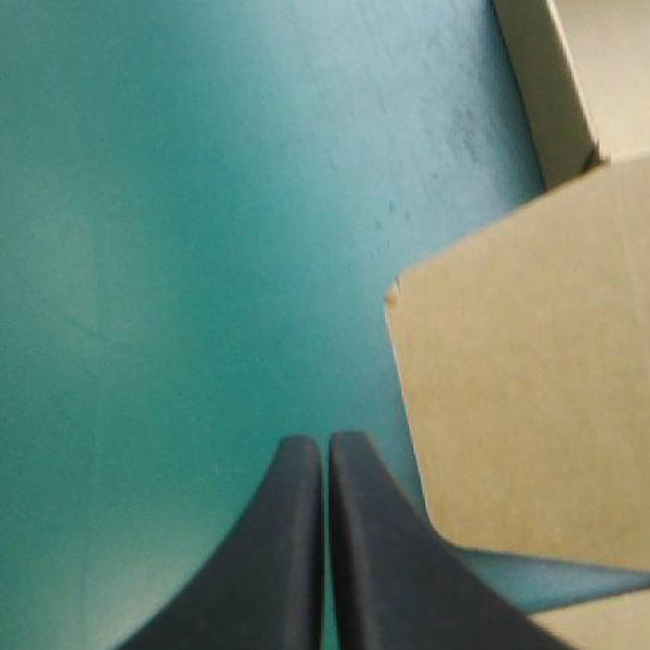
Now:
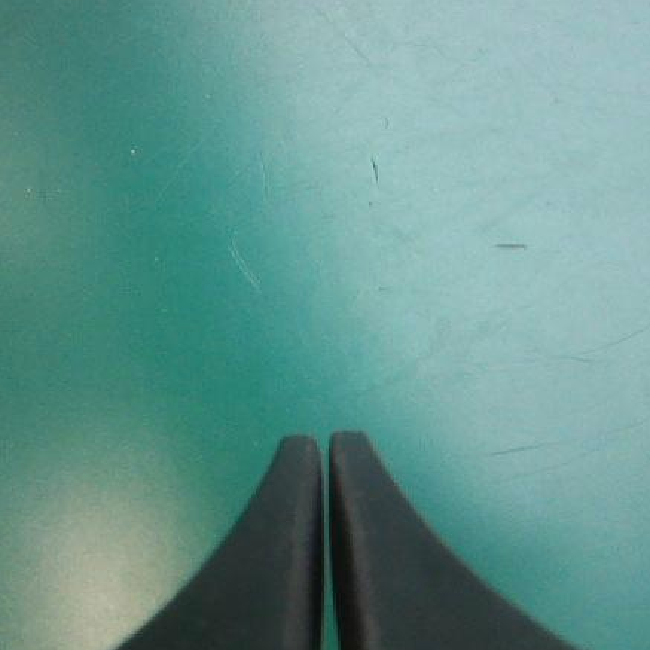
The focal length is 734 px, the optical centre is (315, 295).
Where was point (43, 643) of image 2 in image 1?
out of view
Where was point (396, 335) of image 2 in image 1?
hidden
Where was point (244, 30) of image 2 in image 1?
[370, 364]
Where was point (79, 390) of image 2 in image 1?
hidden
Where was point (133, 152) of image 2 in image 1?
hidden
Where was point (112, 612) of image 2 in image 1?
out of view
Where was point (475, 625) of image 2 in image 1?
on the gripper
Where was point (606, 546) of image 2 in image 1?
out of view
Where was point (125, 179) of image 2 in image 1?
hidden
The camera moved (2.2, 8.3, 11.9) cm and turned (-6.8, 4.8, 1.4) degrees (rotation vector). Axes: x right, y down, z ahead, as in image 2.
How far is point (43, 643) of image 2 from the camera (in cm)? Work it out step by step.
In image 1: out of view, so can't triangulate
Estimated depth: about 22.4 cm
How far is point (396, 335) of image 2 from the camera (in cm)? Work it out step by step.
In image 1: hidden, so can't triangulate
Estimated depth: about 22.9 cm
